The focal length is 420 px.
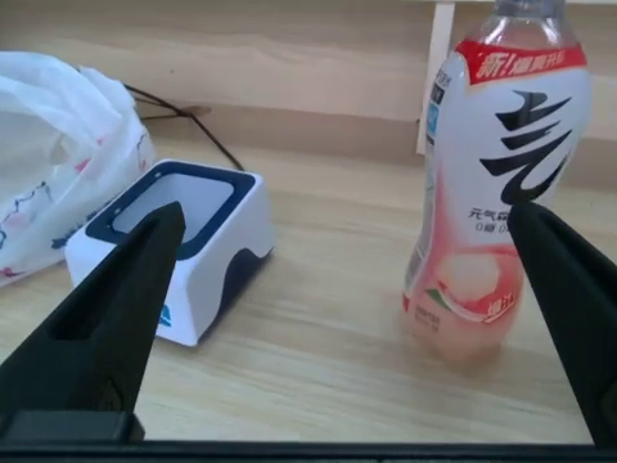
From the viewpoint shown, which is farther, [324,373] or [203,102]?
[203,102]

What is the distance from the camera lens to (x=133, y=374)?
0.087 m

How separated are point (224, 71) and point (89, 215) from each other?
0.354m

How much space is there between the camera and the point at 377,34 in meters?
0.526

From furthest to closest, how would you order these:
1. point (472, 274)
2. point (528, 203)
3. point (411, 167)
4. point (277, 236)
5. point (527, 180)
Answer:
point (411, 167) → point (277, 236) → point (472, 274) → point (527, 180) → point (528, 203)

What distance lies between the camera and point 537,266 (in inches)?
4.20

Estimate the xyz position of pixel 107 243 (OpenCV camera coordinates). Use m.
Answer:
(-0.126, 0.008, 0.268)

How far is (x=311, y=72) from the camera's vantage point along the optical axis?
0.580 meters

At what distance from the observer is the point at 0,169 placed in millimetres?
487

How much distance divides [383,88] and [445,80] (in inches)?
16.20

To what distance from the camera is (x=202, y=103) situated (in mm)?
649

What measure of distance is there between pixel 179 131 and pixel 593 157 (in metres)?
0.499

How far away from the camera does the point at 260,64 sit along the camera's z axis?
599 millimetres

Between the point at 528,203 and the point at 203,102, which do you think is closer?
the point at 528,203

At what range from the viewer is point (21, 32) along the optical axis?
0.695 metres

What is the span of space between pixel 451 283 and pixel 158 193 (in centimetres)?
20.8

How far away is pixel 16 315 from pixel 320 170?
29.9 centimetres

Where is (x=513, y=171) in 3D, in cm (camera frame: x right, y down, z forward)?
(8.2, -2.4, 16.8)

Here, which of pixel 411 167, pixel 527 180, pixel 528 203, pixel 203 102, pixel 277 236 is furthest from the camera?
pixel 203 102

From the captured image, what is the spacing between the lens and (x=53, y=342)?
0.074 metres

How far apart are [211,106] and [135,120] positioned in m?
0.243

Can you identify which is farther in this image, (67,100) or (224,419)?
(67,100)

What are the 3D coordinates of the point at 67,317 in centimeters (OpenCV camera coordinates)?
(-4.5, 1.6, 8.0)
